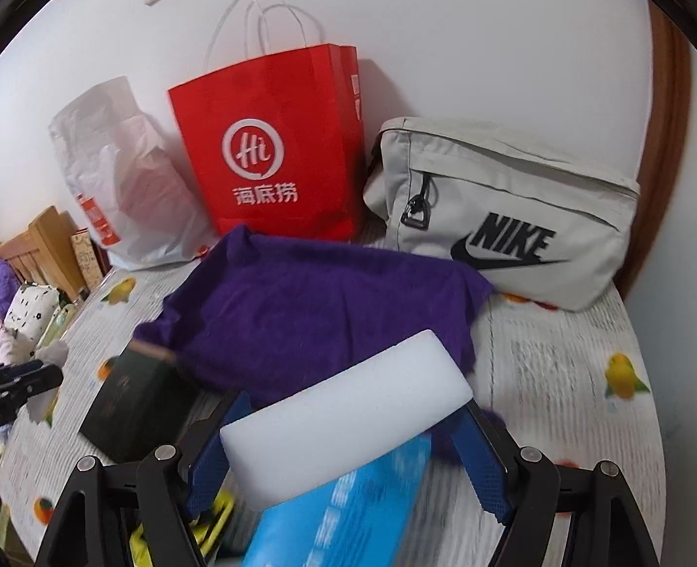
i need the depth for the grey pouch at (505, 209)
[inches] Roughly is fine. Close to 11 in.
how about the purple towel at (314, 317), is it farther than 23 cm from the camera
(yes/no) yes
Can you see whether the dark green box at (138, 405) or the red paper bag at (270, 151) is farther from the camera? The red paper bag, it's more distant.
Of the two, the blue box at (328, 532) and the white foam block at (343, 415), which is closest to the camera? The nearer one is the white foam block.
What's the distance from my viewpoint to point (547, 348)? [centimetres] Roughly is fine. It's roughly 27 cm from the lens.
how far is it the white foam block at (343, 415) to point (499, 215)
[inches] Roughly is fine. Just about 11 in.
